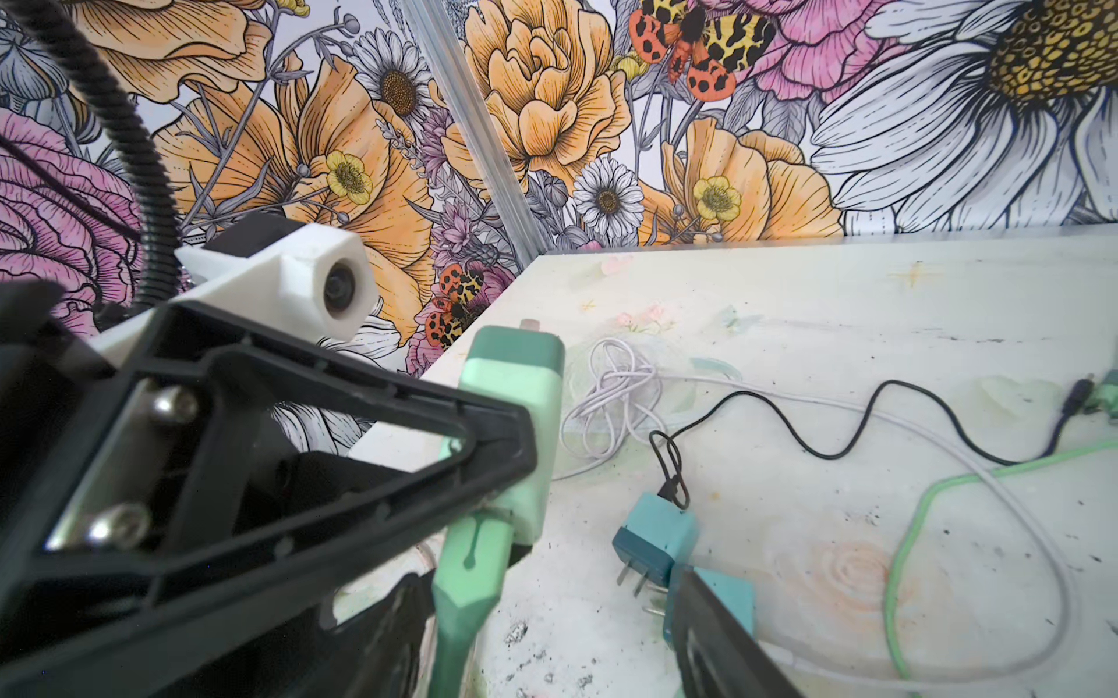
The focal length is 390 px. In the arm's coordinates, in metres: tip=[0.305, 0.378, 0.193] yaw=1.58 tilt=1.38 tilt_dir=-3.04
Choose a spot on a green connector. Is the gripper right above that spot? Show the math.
Green connector: pixel (469, 580)
Going straight down, the gripper lands at: (543, 593)
Offset right in the image: about -0.008 m
Offset up in the image: about -0.004 m
Image right, in the arm's axes = (cos(yaw), sin(yaw)) = (cos(1.58), sin(1.58)) = (-0.009, 1.000)
Image up, in the arm's axes = (-sin(yaw), cos(yaw)) = (-1.000, -0.009)
Move = offset right * image right + offset up * image up = -0.008 * (-0.009, 1.000) + (-0.004) * (-1.000, -0.009) = (0.004, -0.008) m
New position = tip + move = (0.305, 0.378) + (0.004, -0.008) = (0.309, 0.370) m
Length of the move = sqrt(0.004^2 + (-0.008)^2) = 0.009 m
Lined up (within 0.02 m)? 0.009 < 0.02, so yes
